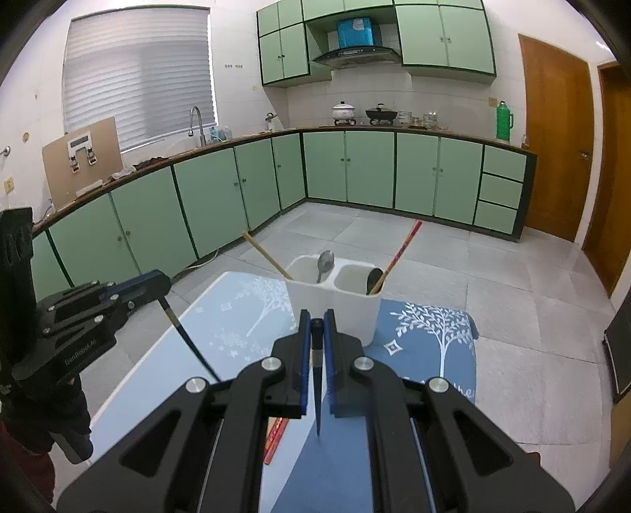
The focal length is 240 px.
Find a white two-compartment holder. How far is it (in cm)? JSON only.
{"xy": [340, 291], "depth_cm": 32.4}
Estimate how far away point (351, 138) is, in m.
1.911
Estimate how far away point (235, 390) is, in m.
0.062
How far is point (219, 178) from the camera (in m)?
1.509
